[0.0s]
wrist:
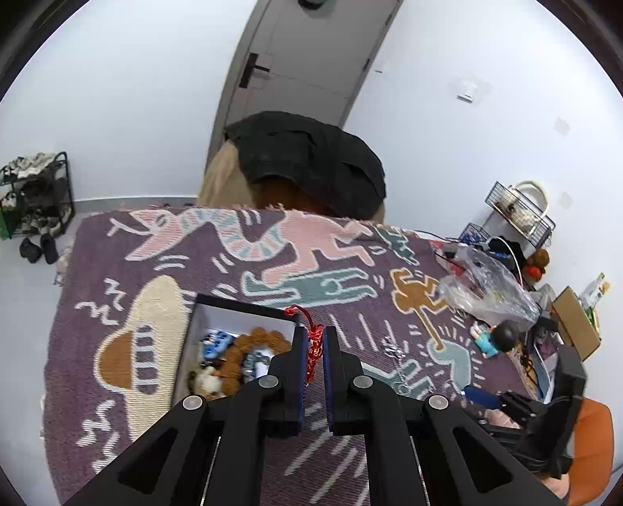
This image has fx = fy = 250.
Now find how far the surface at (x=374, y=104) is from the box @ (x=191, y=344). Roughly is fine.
163 cm.
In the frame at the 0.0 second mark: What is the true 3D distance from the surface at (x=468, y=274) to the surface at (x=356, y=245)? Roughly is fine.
27 cm.
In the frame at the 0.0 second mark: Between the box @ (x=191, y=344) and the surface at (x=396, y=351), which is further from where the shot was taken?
The surface at (x=396, y=351).
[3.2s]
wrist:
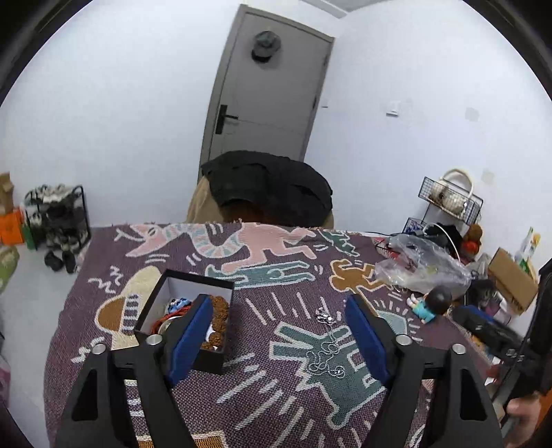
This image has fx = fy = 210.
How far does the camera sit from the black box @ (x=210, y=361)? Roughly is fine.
19 cm.
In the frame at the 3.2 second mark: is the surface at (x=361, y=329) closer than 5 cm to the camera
No.
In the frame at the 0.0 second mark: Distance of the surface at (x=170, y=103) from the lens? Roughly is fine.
106 cm.
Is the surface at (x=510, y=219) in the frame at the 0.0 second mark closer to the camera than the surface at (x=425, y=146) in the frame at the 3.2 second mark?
Yes.
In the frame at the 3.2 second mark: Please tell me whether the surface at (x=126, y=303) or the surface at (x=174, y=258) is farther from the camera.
The surface at (x=174, y=258).
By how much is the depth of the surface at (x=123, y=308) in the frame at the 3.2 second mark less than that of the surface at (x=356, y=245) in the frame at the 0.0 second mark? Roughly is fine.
25 cm.
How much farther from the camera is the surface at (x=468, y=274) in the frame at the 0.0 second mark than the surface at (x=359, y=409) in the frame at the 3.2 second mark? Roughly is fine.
28 cm.
